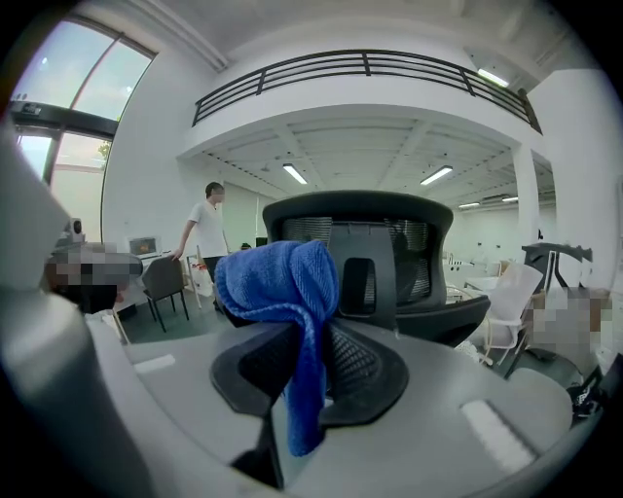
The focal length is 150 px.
[request] Which would the camera see as farther away: the spot at pixel (259, 132) or the cloth at (283, 282)?
[reply] spot at pixel (259, 132)
[request] whether the black chair at (362, 231) is farther from the viewer than the spot at pixel (390, 172)
Yes or no?
[reply] no
[request] How far does the spot at pixel (390, 172) sit from the cloth at (283, 282) in meters? Round it. Number only.
[reply] 3.9
[request] I'd like to know which is nearer the camera: the spot at pixel (204, 224) or the spot at pixel (260, 228).
[reply] spot at pixel (204, 224)
[request] Let me check the distance from the spot at pixel (260, 228) to the black chair at (362, 231). (Unit: meters) Round it. Number only.
[reply] 5.4
[request] How far into the scene is the spot at pixel (201, 132), counting from the camera in meters? Round it. Number only.
[reply] 1.6
